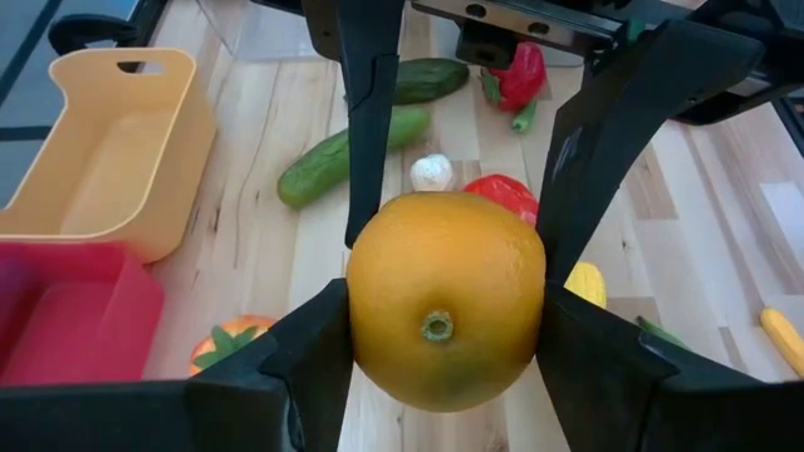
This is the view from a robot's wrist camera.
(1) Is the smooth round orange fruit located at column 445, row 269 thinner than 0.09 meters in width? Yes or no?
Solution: Yes.
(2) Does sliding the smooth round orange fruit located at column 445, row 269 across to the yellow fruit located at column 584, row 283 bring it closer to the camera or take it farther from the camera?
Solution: Farther.
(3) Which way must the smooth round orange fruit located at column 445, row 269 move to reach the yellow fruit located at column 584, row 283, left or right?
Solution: Right.
